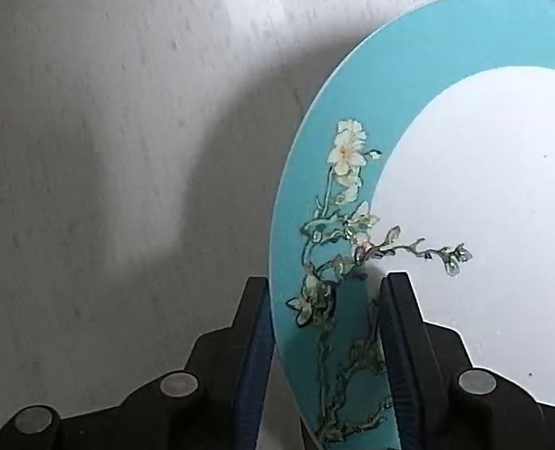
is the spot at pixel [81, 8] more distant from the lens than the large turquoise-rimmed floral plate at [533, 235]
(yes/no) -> Yes
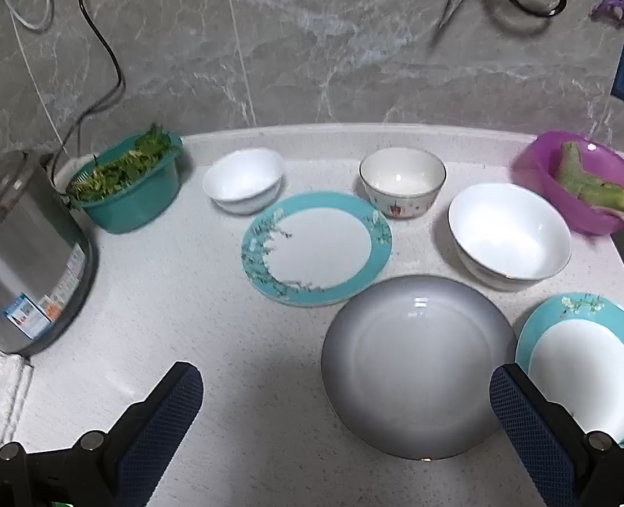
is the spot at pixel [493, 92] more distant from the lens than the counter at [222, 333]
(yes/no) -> Yes
